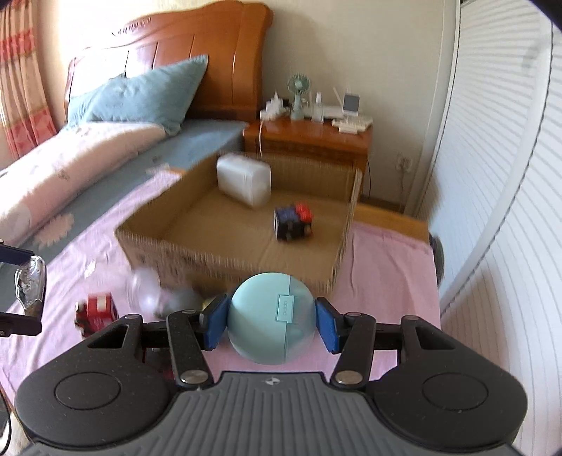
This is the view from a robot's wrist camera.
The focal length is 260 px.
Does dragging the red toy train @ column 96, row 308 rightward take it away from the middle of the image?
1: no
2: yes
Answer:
1: no
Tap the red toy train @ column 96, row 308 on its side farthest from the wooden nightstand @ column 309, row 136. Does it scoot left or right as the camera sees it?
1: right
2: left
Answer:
1: right
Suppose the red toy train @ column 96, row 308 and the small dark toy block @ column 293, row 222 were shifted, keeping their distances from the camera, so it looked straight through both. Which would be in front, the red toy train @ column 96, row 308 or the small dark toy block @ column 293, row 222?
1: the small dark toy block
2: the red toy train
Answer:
2: the red toy train
